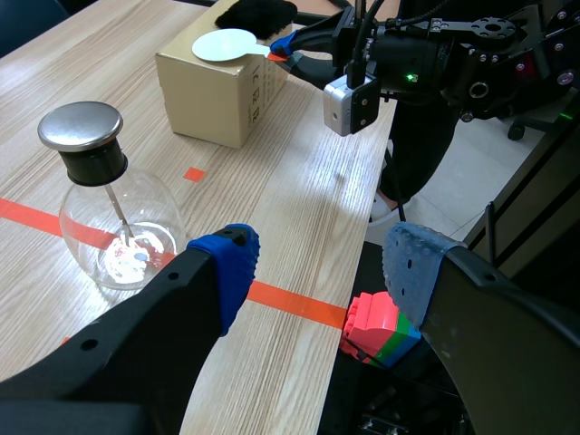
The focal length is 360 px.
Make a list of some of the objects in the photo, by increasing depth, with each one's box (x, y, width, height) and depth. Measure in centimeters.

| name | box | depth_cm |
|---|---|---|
| glass jar | [38, 102, 149, 188] | 27.1 |
| colorful plastic block | [340, 292, 80, 75] | 27.5 |
| cardboard box | [156, 0, 131, 148] | 39.3 |
| black fluffy object | [216, 0, 81, 40] | 41.6 |

